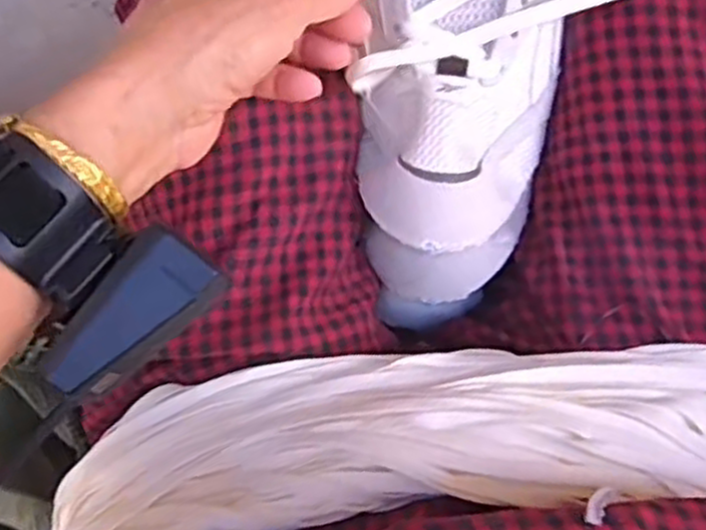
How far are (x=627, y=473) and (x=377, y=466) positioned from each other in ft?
0.353

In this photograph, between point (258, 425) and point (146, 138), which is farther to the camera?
point (258, 425)

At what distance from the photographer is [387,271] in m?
0.436

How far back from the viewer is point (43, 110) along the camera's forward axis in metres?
0.260

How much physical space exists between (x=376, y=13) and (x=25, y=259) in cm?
22.6

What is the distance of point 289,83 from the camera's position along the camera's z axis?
361mm

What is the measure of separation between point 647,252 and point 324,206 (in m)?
0.166

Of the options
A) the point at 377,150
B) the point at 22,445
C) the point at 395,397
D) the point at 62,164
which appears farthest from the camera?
the point at 22,445

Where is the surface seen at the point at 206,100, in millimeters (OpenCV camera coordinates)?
(-53, -59, 281)

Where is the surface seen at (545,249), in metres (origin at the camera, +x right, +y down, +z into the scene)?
(0.103, -0.007, 0.418)

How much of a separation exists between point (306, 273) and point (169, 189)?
0.084m

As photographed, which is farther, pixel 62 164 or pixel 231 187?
pixel 231 187

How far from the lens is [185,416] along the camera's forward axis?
37.0 cm

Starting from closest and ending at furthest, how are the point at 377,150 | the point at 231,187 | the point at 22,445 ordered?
the point at 231,187 → the point at 377,150 → the point at 22,445

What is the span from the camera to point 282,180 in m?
0.395

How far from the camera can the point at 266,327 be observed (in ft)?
1.243

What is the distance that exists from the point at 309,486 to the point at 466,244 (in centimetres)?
15.1

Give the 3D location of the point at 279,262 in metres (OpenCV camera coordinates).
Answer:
(-0.038, -0.001, 0.393)

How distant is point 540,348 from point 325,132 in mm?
159

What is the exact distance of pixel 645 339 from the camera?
39.3 cm

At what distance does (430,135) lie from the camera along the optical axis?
38.7cm

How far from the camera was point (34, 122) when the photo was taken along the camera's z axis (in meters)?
0.257
